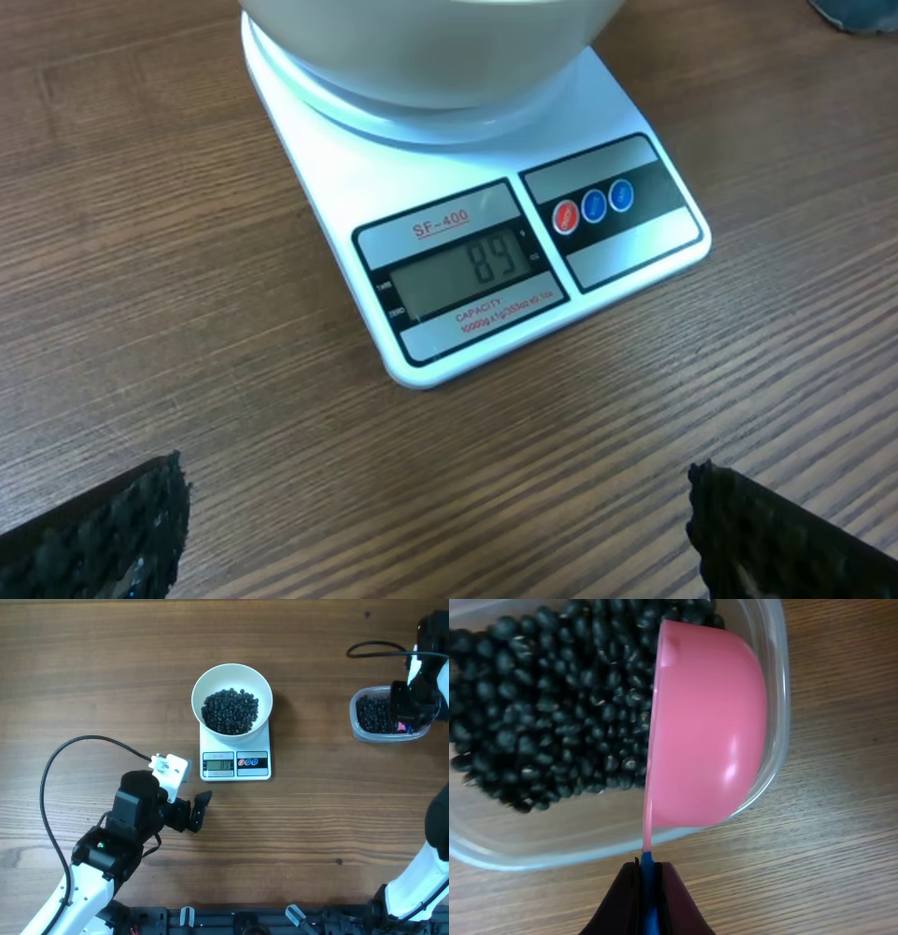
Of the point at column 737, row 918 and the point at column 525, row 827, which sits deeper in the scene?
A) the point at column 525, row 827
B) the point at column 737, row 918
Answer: B
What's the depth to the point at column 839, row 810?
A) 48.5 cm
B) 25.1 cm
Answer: B
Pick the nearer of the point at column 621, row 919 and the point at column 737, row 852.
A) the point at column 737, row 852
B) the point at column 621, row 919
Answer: B
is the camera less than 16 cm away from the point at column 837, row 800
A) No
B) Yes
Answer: A
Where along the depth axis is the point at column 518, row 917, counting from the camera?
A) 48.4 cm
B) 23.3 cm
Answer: B
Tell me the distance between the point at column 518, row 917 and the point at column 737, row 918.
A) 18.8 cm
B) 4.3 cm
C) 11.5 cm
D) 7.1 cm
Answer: A
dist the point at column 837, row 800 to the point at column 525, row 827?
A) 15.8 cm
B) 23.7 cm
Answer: B
